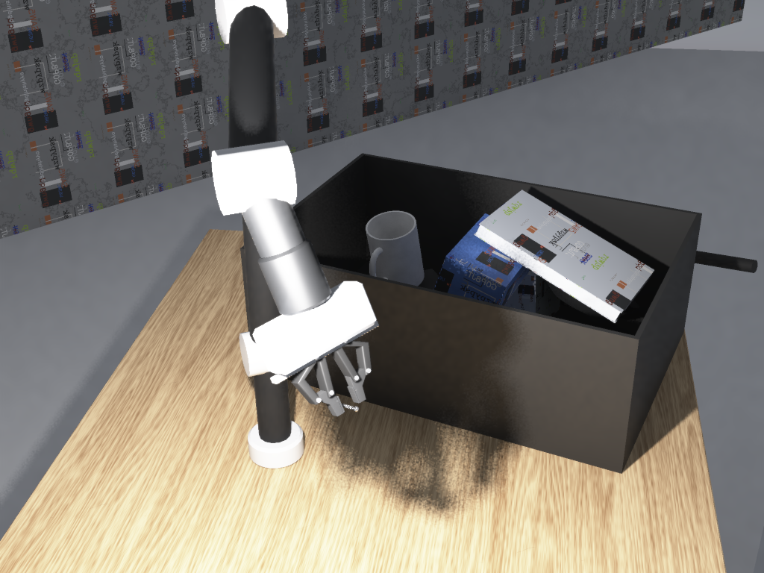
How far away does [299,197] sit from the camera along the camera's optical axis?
4282 millimetres

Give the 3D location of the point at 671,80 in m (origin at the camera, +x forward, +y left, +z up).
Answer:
(5.472, -1.540, 1.096)

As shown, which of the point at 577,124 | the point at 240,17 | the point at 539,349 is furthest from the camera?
the point at 577,124

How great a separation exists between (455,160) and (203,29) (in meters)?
1.229

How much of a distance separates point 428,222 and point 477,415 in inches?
18.63

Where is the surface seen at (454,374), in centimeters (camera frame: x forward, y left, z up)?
(146.9, -10.4, -12.6)

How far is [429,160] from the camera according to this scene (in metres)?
4.591

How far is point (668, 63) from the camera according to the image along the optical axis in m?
5.710

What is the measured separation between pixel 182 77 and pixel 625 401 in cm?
322.5

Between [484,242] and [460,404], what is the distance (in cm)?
24.7

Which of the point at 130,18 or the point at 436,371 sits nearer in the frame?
the point at 436,371

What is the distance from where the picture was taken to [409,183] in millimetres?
1826

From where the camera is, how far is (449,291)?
1517 millimetres

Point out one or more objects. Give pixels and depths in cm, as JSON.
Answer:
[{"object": "book", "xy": [565, 254], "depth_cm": 154.1}]

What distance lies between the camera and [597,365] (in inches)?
53.26

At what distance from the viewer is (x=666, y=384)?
1597 mm

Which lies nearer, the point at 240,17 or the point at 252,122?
the point at 252,122

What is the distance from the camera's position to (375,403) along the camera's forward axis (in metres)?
1.564
